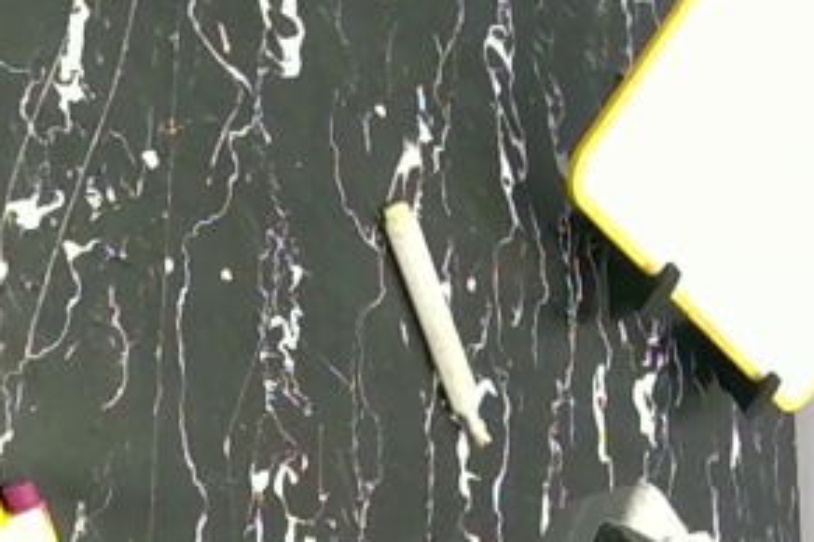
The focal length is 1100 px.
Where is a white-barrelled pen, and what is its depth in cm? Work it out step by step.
Pixel: (401, 222)
Edges: (394, 206), (482, 444)
Span in pixels = sqrt((482 - 394)^2 + (444 - 206)^2) = 254 px
Real span: about 11.4 cm
Depth = focal length * real span / span in pixels = 1100 * 11.4 / 254 = 49.4 cm
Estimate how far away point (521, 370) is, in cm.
52.5
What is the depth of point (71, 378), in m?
0.34
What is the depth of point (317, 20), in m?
0.44
